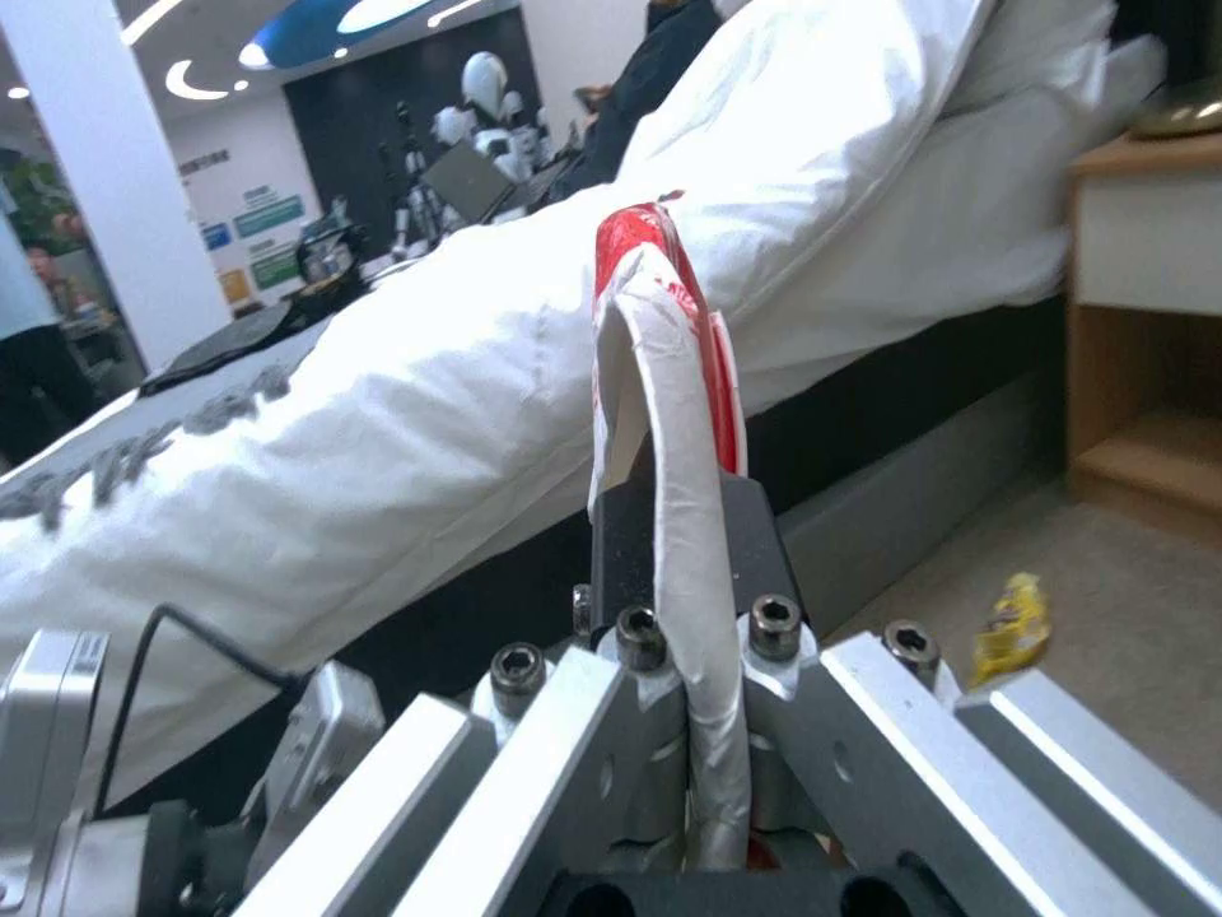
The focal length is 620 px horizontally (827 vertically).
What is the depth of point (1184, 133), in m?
0.691
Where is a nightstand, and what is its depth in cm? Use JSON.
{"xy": [1147, 199], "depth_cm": 69.0}
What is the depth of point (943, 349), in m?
0.994
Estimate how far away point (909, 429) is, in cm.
101.0
